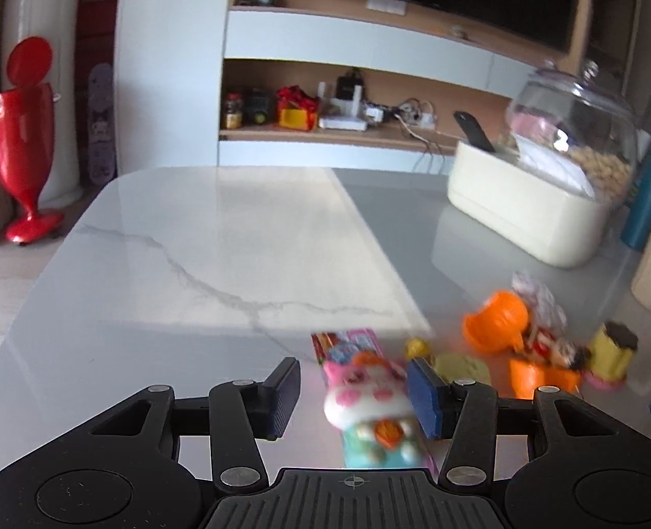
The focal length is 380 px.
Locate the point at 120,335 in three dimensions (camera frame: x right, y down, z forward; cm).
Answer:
(-14.2, 4.8, 23.6)

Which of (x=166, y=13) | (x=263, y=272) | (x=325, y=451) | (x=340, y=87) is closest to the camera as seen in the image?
(x=325, y=451)

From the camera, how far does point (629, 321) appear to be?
314 millimetres

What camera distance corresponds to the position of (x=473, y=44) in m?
1.263

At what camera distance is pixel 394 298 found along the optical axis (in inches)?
12.19

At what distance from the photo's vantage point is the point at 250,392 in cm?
9.7

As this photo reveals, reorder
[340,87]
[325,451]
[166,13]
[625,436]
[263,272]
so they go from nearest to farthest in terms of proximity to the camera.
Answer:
[625,436] < [325,451] < [263,272] < [166,13] < [340,87]

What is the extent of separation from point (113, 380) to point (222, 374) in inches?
2.79

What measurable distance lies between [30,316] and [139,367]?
12.0 cm

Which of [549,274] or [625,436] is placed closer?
[625,436]

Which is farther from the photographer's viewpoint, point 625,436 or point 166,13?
point 166,13

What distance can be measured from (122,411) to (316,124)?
148.9 cm

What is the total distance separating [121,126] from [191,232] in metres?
1.120

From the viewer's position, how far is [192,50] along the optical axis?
1.109 m

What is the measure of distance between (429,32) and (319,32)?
1.377 feet

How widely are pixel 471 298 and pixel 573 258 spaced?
0.603ft

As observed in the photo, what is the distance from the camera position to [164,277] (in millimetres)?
302

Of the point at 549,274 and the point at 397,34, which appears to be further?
the point at 397,34

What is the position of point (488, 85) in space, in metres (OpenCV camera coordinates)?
(0.657, -0.745, 1.363)

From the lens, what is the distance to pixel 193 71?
3.783ft

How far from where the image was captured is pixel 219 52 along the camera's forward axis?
1138 mm

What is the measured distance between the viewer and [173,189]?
1.529ft

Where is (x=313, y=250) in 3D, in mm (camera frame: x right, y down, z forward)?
(-11, -13, 366)
